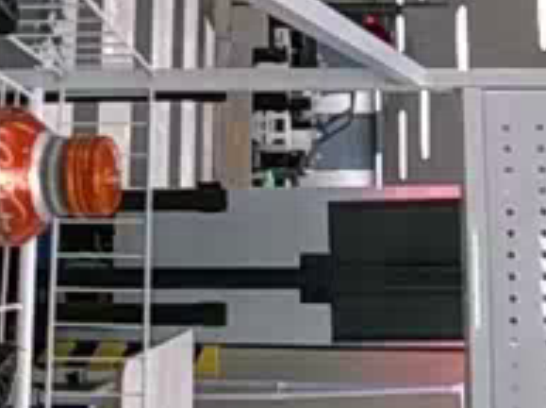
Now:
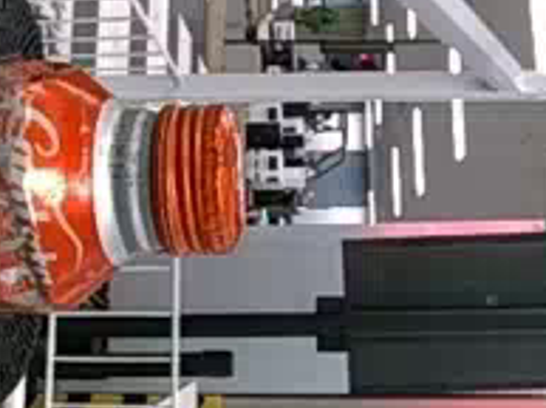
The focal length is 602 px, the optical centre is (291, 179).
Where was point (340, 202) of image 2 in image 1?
[348, 164]
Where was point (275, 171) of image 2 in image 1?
[282, 133]
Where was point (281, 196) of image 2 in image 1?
[287, 158]
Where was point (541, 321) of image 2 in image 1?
hidden
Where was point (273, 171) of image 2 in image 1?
[279, 133]
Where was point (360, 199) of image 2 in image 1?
[368, 162]
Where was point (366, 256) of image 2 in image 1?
[349, 217]
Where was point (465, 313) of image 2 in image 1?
[437, 269]
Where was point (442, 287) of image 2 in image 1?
[418, 246]
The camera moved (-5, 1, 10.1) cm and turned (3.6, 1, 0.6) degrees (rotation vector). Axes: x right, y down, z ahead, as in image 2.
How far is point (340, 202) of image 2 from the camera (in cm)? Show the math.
Match in image 1: (348, 164)
Lens distortion: small
With the camera's turn undone = (348, 164) rotated by (-3.6, -1, -0.6) degrees = (337, 201)
Shift in x = 337 − 340 = -3 px, too small to triangulate
Estimated depth ≈ 780.4 cm
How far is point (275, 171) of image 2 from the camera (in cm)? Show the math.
Match in image 1: (282, 133)
Lens distortion: small
With the camera's turn undone = (282, 133) rotated by (-3.6, -1, -0.6) degrees = (271, 171)
Shift in x = 271 − 275 = -4 px, too small to triangulate
Estimated depth ≈ 778.7 cm
